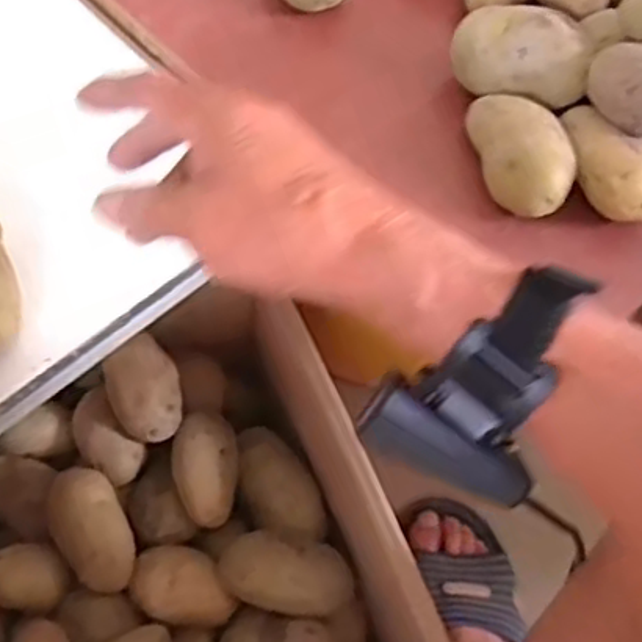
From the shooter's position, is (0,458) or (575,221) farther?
(0,458)

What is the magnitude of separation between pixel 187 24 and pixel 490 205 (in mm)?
231

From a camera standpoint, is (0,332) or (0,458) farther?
(0,458)

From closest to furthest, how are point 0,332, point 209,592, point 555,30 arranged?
point 0,332 < point 555,30 < point 209,592

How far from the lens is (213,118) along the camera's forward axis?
0.366 m

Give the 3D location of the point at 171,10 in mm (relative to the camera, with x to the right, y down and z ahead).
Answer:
(-99, -205, 583)

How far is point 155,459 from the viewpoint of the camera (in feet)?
2.372

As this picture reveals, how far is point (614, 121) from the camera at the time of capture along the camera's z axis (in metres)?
0.516

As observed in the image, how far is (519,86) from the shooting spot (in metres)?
0.537

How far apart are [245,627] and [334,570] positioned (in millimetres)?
79

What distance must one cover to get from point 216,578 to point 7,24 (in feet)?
1.364

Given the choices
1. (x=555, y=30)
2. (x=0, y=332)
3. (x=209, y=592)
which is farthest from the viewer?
(x=209, y=592)

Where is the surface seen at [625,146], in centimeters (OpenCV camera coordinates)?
(17.2, -9.9, 50.7)

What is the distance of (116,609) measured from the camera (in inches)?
28.00

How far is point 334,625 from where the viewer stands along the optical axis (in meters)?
0.682

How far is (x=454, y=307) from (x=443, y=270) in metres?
0.014

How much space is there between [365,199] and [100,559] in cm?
43.5

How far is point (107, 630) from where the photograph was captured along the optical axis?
0.705 m

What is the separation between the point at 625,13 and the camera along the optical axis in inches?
20.65

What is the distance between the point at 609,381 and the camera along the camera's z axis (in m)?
0.320

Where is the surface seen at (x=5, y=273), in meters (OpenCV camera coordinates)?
(-0.163, -0.025, 0.470)

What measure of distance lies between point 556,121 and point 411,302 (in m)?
0.237

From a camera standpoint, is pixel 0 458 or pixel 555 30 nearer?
pixel 555 30
